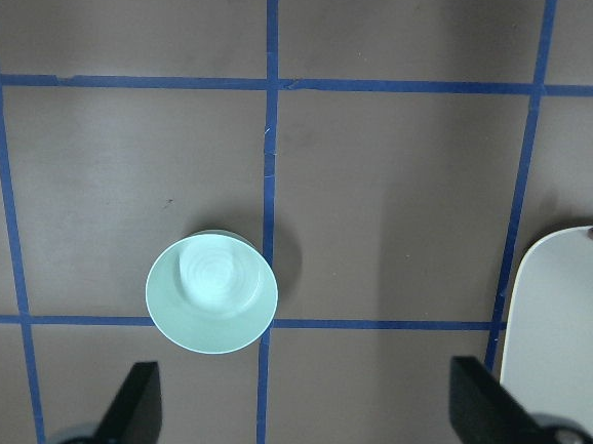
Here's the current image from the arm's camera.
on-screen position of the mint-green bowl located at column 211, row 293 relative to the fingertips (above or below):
Above
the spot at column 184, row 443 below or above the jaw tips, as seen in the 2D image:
Below
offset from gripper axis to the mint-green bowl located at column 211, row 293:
Left by 2.6 in, down by 2.8 in
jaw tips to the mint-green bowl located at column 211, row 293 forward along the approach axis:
12.0 in
